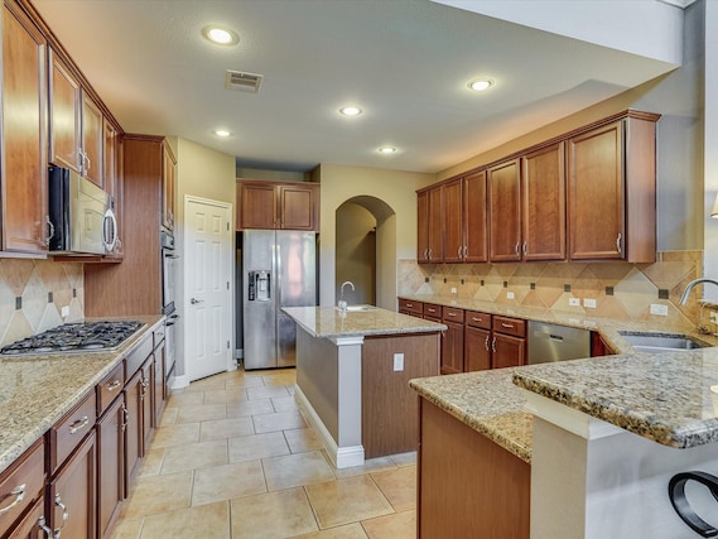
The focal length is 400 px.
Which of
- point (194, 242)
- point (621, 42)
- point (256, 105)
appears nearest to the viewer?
point (621, 42)

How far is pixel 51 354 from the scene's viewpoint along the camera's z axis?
188 centimetres

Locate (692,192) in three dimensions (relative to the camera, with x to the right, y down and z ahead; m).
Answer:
(2.35, -0.54, 2.79)

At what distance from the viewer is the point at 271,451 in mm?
2851

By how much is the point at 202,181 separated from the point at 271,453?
3217 millimetres

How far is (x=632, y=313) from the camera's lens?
3.20 metres

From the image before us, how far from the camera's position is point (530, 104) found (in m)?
3.45

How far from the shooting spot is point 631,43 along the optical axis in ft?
8.54

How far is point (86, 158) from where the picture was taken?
242 centimetres

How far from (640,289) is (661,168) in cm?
94

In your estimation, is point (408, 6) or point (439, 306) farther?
point (439, 306)

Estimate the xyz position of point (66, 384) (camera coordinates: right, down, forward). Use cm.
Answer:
(-105, 41, 145)

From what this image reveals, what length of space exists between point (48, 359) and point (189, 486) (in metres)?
1.14

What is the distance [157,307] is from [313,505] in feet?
7.10

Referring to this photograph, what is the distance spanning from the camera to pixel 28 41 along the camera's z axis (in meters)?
1.74

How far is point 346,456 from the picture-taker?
2635mm

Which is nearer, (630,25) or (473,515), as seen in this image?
(473,515)

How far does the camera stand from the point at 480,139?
4.45 meters

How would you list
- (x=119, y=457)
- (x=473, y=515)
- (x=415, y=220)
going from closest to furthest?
(x=473, y=515) → (x=119, y=457) → (x=415, y=220)

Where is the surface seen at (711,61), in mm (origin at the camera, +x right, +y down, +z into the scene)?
(2357, -1393, 2639)

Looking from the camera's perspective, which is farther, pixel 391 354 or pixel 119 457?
pixel 391 354

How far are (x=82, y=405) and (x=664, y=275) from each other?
12.0 ft

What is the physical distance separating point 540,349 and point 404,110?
2.40m
